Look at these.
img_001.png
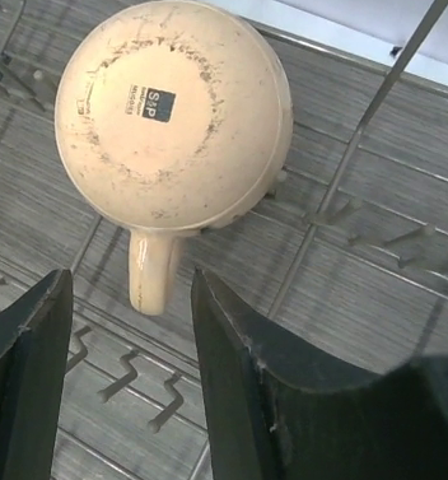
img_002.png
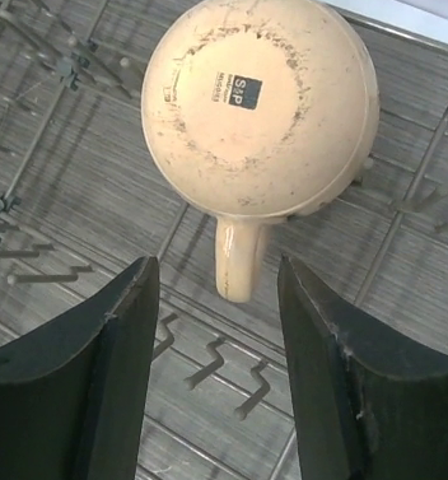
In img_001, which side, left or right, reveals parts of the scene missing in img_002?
right
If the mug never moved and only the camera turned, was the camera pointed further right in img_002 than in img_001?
no
